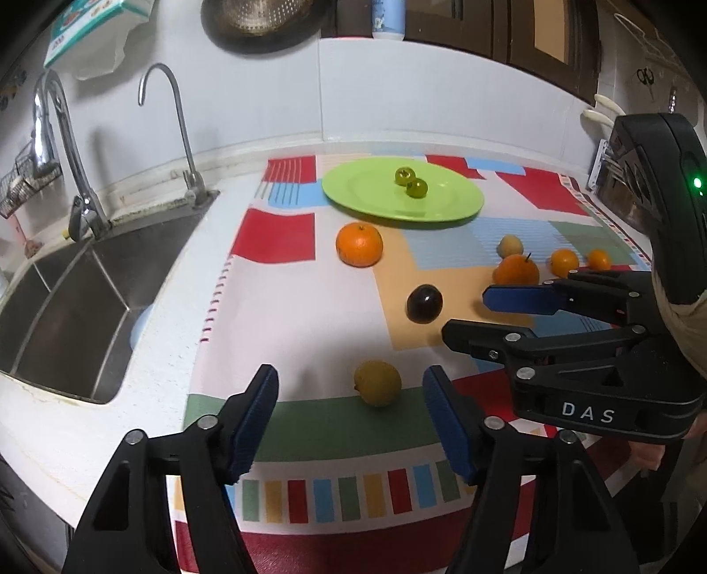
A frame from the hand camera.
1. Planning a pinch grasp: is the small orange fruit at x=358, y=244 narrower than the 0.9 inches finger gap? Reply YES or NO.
NO
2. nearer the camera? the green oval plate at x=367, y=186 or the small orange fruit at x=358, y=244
the small orange fruit
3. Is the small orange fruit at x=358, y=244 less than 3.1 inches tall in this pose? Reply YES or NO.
YES
